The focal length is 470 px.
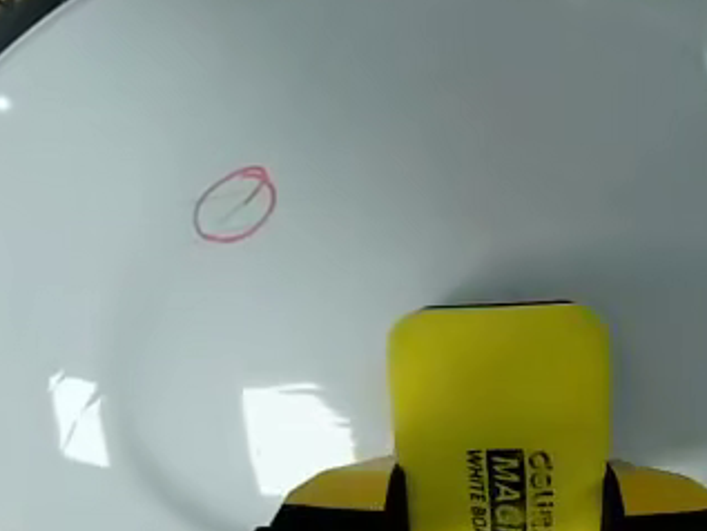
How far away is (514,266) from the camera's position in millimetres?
126

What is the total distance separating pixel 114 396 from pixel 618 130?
211 mm

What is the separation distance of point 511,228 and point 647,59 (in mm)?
72

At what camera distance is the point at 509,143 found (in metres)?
0.129

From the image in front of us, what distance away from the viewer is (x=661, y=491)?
0.069 m

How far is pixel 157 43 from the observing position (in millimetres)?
185

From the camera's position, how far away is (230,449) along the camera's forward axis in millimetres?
154

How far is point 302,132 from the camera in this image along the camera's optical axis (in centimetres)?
15.3

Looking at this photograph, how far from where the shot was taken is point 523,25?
0.428 ft

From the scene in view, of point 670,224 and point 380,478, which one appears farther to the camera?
point 670,224

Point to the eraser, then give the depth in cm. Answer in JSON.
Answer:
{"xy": [498, 478], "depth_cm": 8.8}

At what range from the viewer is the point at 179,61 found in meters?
0.178

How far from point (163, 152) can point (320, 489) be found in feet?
0.460

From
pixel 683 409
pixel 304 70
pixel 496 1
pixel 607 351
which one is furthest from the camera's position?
pixel 304 70

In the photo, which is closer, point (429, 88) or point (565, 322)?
point (565, 322)

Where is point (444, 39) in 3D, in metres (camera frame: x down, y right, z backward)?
(-0.074, 0.026, -0.139)

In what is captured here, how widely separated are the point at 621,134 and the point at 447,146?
5.3 cm

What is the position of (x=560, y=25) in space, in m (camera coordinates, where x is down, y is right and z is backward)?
(-0.078, 0.061, -0.126)
